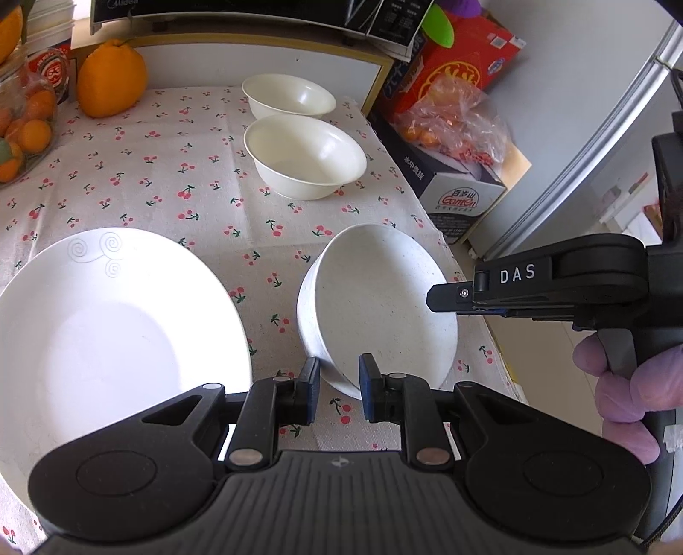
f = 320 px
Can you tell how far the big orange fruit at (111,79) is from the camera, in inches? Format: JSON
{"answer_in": 8.6}
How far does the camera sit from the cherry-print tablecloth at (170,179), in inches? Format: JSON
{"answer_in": 9.7}
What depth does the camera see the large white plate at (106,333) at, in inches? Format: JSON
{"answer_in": 6.1}
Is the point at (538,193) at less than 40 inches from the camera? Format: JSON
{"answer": true}
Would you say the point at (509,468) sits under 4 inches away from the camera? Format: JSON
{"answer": true}
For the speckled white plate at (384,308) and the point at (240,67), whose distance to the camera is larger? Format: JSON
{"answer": "point at (240,67)"}
